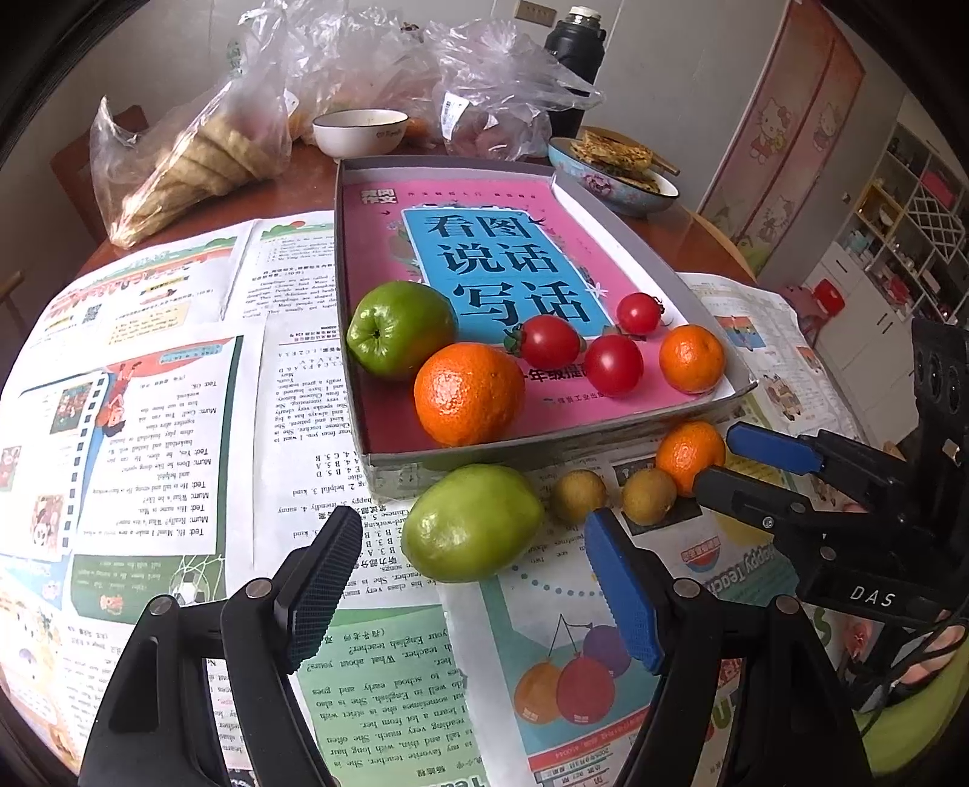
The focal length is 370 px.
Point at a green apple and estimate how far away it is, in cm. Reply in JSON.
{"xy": [399, 327], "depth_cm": 13.7}
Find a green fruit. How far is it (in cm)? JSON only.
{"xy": [472, 522], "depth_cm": 11.4}
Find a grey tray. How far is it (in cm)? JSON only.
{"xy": [388, 478], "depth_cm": 12.9}
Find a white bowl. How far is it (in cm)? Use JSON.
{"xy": [361, 129], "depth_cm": 29.5}
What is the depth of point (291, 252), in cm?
23.5
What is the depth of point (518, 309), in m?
0.22
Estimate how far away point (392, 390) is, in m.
0.17
